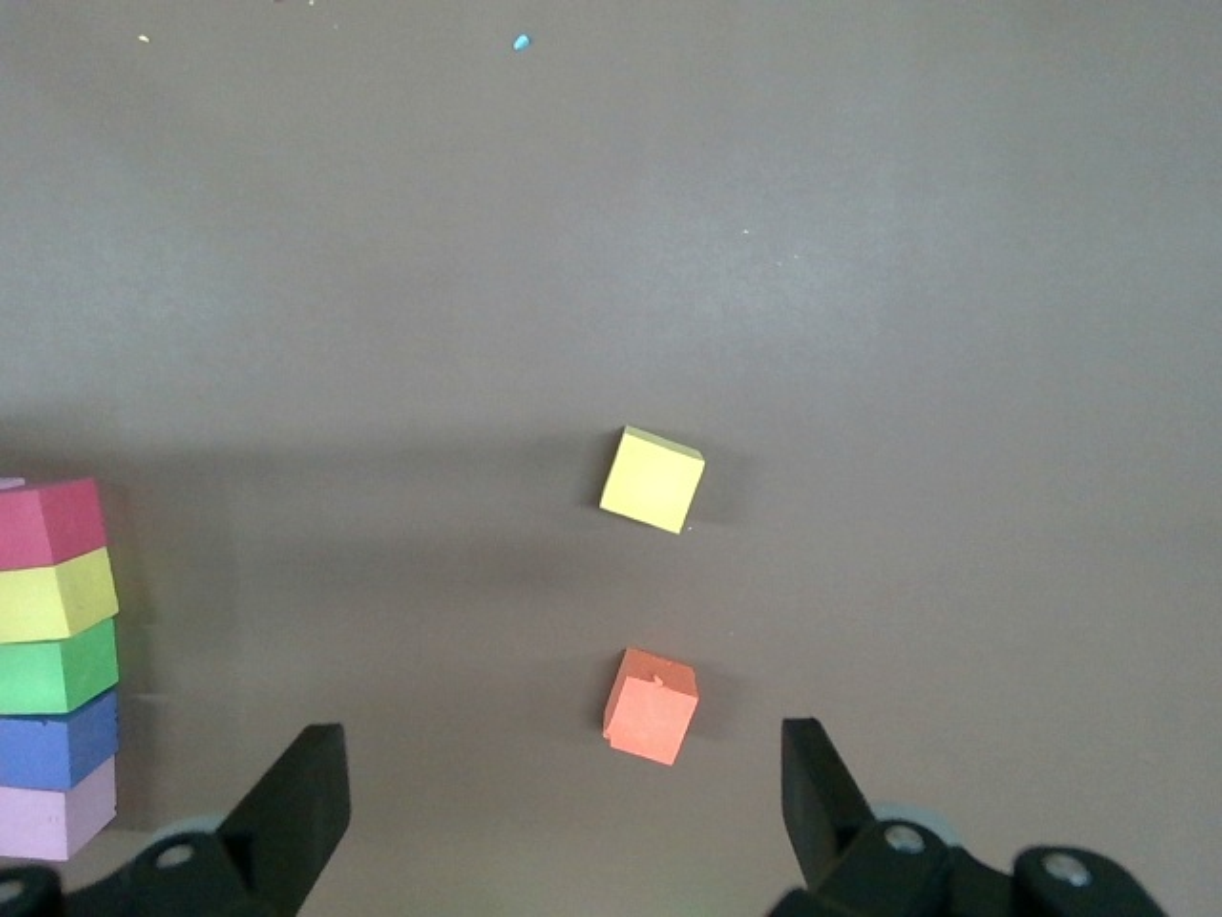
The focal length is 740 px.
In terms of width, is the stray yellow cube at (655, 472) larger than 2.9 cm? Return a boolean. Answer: True
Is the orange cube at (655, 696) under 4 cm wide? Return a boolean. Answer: False
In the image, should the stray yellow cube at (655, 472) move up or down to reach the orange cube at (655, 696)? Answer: down
